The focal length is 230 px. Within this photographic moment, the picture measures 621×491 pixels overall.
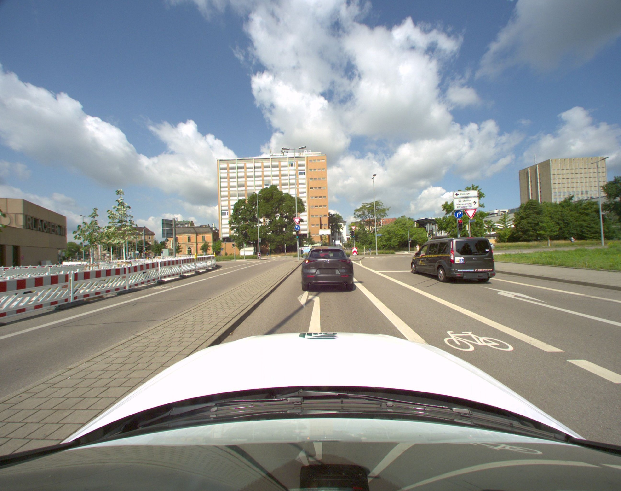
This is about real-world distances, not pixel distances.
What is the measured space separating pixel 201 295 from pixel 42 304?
13.2ft

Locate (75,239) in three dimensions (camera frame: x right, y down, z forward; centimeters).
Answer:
(-1912, -34, 1860)

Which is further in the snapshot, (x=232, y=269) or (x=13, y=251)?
(x=13, y=251)

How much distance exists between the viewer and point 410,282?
9476mm

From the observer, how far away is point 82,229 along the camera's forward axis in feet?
61.2

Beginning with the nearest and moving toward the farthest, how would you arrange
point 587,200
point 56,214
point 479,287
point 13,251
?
1. point 479,287
2. point 13,251
3. point 56,214
4. point 587,200

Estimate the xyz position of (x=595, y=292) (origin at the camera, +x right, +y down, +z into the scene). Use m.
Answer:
(8.36, 1.41, 6.91)

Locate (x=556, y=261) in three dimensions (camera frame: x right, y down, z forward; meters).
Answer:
(12.77, 0.89, 12.28)

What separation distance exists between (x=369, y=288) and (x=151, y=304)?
6968mm

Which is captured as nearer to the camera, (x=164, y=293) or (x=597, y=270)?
(x=164, y=293)

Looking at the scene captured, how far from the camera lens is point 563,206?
66.5m

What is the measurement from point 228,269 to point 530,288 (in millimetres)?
18066

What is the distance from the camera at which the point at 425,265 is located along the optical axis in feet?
36.2

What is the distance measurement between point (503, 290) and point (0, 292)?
13715 millimetres

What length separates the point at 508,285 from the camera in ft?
27.1

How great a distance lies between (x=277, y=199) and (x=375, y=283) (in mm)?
56899

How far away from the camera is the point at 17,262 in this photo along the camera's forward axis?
22529 millimetres

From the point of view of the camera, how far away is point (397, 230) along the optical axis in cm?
5252

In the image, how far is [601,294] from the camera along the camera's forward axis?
6.60 meters

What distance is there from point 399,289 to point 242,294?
5259 millimetres

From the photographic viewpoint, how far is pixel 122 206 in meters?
15.8

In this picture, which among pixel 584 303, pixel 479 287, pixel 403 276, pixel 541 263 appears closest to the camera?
pixel 584 303

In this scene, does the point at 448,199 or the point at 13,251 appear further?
the point at 13,251
